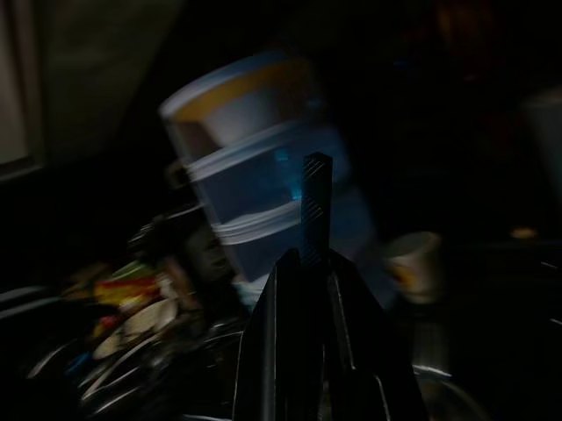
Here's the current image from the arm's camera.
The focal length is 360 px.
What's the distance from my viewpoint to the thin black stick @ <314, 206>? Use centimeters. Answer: 9.4 cm from the camera.
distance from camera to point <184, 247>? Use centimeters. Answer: Point <184, 247> sits about 78.2 cm away.
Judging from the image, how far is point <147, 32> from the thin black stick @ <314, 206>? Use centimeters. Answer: Approximately 67.6 cm.
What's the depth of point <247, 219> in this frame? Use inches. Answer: Roughly 19.2 in from the viewpoint.
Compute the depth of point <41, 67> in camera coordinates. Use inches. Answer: 24.8 in from the camera.
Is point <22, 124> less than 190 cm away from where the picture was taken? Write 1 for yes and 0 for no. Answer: 1
